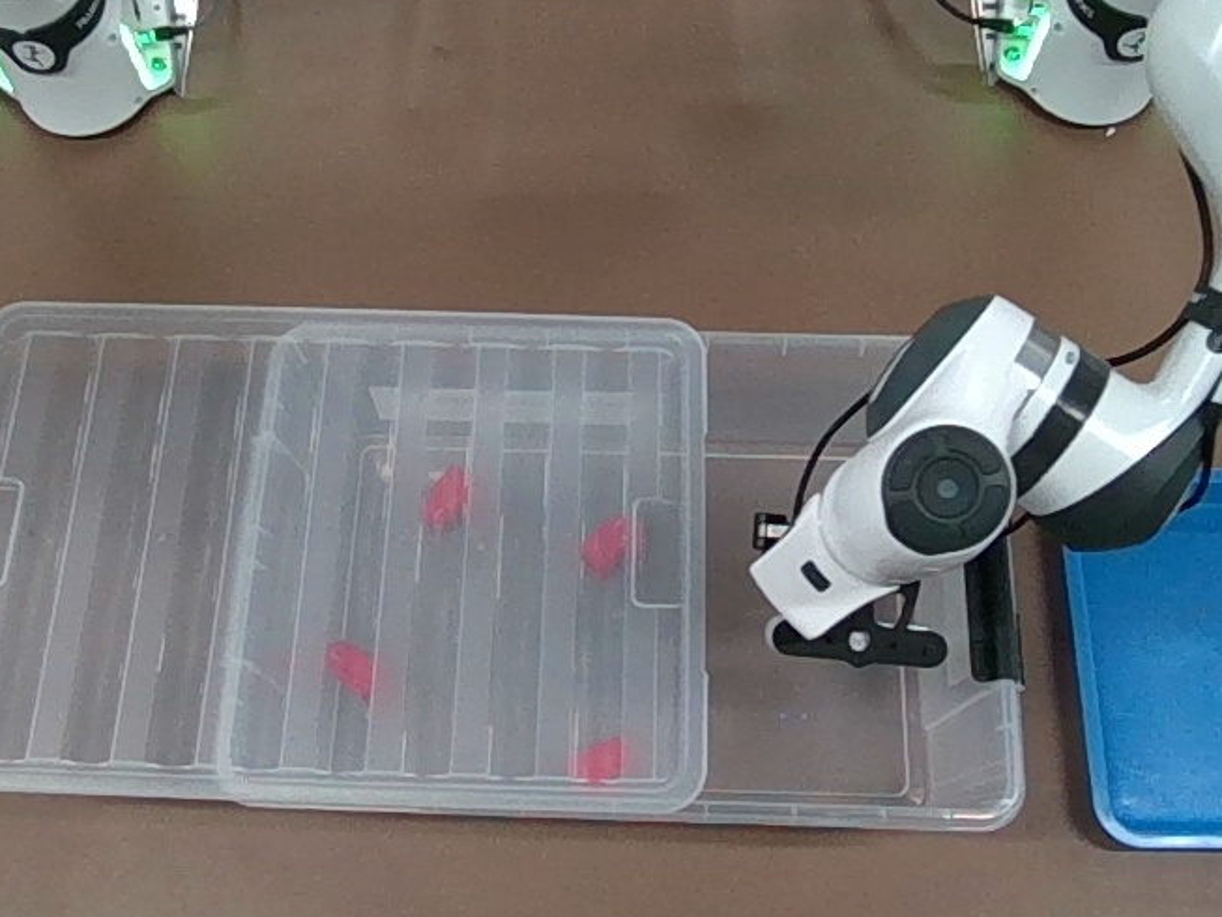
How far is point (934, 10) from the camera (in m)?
1.341
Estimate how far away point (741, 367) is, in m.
1.195
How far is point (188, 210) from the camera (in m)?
1.277
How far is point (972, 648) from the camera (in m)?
0.910
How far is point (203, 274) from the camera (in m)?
1.247
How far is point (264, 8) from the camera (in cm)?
136.6
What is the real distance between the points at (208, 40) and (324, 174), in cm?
22.7
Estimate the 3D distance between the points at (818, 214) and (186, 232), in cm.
66.2
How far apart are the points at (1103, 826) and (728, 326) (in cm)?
57.2
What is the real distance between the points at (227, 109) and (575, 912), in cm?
91.4
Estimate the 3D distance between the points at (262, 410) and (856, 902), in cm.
64.3
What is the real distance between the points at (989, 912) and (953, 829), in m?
0.071
